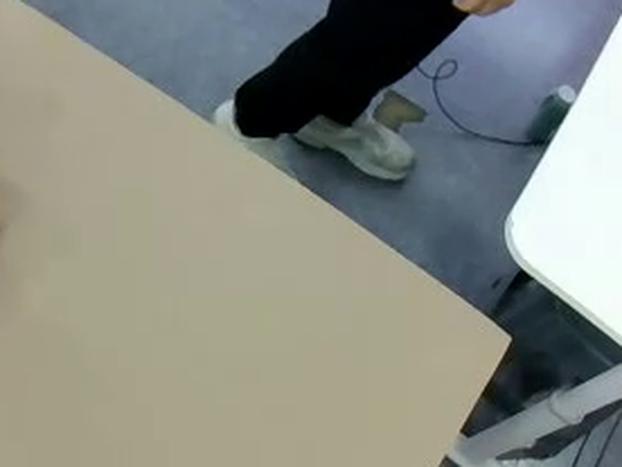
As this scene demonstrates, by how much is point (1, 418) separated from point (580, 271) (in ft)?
2.075

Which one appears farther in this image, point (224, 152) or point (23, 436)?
point (224, 152)

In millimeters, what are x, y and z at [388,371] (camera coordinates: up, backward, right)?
(-132, -786, 77)

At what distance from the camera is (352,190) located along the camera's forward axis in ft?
6.261

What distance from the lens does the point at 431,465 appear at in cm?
75.5

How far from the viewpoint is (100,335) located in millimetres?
739

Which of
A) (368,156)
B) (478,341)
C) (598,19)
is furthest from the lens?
(598,19)

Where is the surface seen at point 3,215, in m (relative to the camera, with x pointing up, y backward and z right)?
(0.021, -0.769, -0.302)

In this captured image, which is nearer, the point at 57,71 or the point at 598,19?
the point at 57,71

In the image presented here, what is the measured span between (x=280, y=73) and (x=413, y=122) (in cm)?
53.8

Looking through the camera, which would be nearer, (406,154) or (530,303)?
(530,303)

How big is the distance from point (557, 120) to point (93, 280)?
5.226 feet

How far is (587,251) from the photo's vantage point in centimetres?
90.6

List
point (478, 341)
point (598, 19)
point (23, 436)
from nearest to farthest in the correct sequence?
point (23, 436)
point (478, 341)
point (598, 19)

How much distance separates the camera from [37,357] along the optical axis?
2.350 feet

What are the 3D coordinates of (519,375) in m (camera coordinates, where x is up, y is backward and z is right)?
(-0.283, -1.630, 0.434)

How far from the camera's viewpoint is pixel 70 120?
82.8 cm

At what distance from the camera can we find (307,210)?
84.1cm

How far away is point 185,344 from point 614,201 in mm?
540

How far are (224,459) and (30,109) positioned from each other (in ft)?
1.369

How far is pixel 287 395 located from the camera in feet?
2.473

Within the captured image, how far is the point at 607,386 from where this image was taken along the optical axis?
1160 mm

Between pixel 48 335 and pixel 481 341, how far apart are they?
0.430 meters
